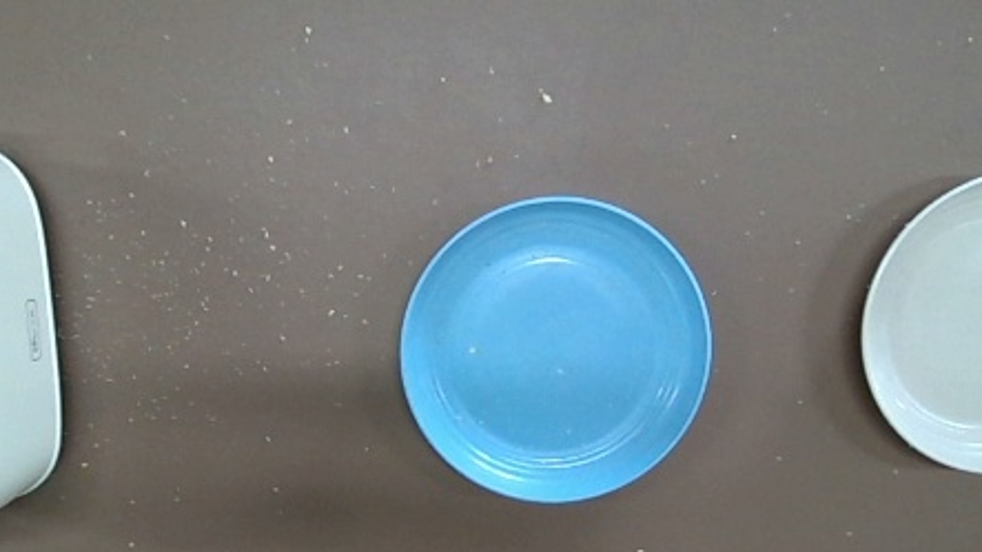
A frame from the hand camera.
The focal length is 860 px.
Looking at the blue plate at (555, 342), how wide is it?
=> 0.197m.
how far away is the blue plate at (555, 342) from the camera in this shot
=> 0.564m.
